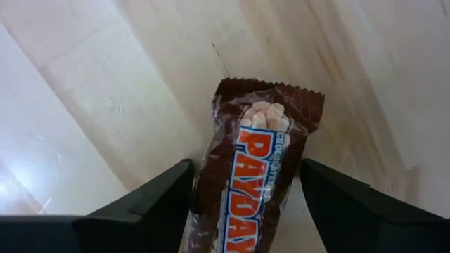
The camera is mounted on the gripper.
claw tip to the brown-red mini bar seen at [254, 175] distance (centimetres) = 3
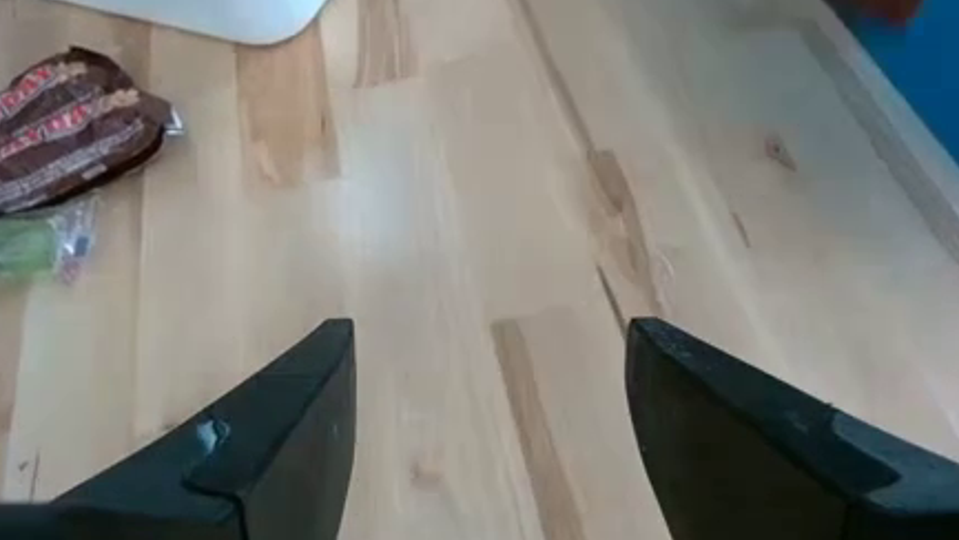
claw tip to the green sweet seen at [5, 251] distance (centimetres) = 26
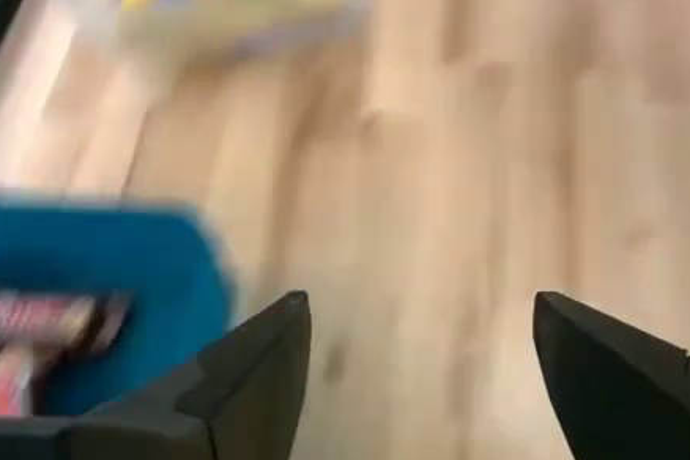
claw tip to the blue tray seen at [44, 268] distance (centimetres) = 28
